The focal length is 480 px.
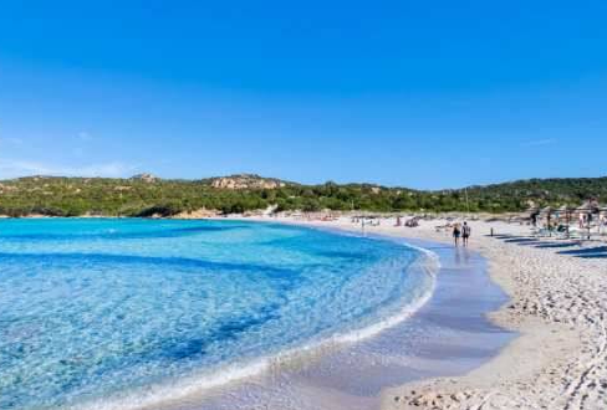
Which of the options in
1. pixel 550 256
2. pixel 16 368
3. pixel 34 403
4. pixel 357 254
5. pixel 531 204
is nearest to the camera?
pixel 34 403

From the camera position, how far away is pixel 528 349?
8.09 m

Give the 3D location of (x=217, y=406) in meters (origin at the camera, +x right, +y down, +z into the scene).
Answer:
(-1.05, 2.39, 5.82)

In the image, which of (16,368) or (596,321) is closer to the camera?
(16,368)

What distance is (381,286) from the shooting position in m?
15.1

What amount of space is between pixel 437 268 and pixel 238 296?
872 cm

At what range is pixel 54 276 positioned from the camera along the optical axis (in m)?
17.6

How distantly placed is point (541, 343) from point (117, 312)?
870 centimetres

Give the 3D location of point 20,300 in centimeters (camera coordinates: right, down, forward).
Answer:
(-781, 265, 1265)

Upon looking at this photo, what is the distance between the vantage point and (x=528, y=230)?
39223 millimetres

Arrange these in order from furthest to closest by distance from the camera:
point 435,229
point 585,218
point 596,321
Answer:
point 435,229, point 585,218, point 596,321

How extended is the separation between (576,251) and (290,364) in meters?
20.2

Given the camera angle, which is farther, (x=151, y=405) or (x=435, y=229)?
(x=435, y=229)

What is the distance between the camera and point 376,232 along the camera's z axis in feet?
151

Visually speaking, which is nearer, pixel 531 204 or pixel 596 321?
pixel 596 321

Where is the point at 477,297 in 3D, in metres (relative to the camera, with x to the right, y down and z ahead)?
(4.34, 2.33, 13.14)

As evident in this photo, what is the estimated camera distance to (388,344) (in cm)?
853

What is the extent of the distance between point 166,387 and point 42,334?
4170 mm

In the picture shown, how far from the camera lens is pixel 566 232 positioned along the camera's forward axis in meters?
29.7

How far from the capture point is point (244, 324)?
33.8 feet

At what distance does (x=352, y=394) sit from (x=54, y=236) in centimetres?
4544

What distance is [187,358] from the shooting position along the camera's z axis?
7.79 meters

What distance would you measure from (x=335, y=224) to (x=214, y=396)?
57.6 metres
